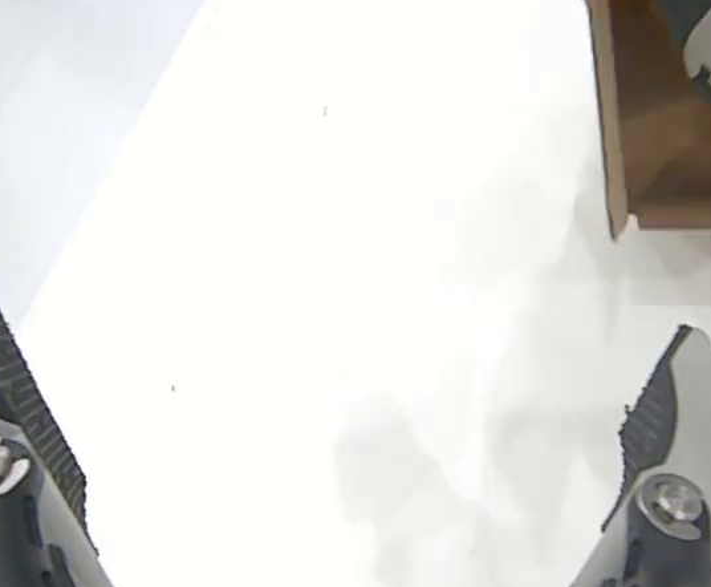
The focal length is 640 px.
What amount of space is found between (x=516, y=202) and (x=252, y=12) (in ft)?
0.813

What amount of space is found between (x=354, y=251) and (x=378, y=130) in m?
0.074

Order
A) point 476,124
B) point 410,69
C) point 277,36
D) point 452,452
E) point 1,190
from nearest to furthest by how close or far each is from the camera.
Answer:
point 452,452 → point 476,124 → point 410,69 → point 277,36 → point 1,190

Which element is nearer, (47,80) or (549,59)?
(549,59)

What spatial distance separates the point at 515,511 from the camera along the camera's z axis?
24.4 centimetres

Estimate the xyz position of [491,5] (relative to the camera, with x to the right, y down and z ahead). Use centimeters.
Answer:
(7.6, -15.9, 35.5)

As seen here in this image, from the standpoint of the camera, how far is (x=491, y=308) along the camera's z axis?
28.2 centimetres

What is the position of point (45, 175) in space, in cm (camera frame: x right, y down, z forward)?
(-79.7, -30.3, 159.4)

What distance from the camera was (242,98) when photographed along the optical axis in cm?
40.1

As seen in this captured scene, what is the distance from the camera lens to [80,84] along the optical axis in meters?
1.704

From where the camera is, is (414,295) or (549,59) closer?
(414,295)

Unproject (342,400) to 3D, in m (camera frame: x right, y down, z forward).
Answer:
(-0.006, 0.048, 0.288)

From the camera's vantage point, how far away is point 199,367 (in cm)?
32.6

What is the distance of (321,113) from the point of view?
0.369 metres

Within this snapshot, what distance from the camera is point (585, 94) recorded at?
31.0cm

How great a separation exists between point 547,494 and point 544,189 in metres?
0.136

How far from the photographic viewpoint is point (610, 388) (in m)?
0.251

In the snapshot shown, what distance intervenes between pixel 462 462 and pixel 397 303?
0.079 metres

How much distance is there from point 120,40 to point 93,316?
1.610m

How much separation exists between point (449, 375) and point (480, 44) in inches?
7.31

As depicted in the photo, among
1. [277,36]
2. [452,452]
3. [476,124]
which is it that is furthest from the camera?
[277,36]

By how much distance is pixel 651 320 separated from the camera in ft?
0.839

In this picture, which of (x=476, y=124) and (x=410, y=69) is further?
(x=410, y=69)
